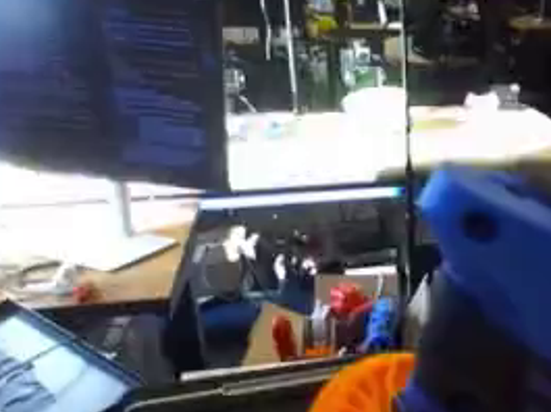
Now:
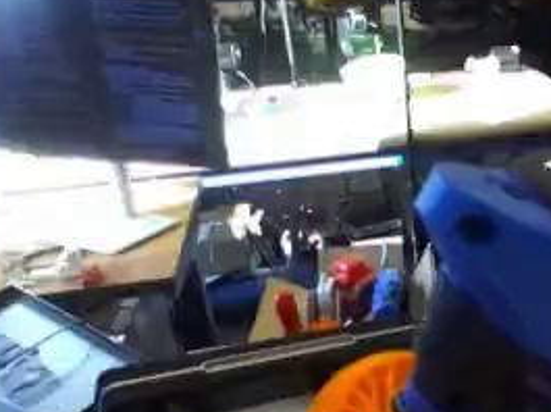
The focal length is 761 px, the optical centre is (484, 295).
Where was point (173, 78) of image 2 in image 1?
[179, 101]
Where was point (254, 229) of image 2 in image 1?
[248, 253]
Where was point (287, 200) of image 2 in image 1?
[283, 226]
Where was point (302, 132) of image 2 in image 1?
[302, 159]
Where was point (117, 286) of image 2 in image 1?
[112, 303]
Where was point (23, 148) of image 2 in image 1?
[26, 164]
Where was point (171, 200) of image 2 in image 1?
[169, 221]
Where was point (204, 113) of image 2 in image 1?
[208, 136]
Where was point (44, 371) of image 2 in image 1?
[38, 386]
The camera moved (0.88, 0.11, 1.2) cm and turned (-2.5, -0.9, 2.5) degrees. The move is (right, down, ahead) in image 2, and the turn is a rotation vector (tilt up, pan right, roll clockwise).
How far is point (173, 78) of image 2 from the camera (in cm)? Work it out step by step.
Same point in image 1: (179, 101)
Lens distortion: small
With the camera's turn undone = (179, 101) rotated by (2.5, 0.9, -2.5) degrees = (180, 80)
Shift in x = 180 − 173 = 7 px, too small to triangulate
Depth by eye ≈ 129.8 cm
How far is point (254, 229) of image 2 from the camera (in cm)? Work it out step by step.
Same point in image 1: (248, 253)
Lens distortion: small
With the camera's turn undone = (248, 253) rotated by (2.5, 0.9, -2.5) degrees = (258, 230)
Shift in x = 258 − 254 = 4 px, too small to triangulate
Depth by eye ≈ 255.1 cm
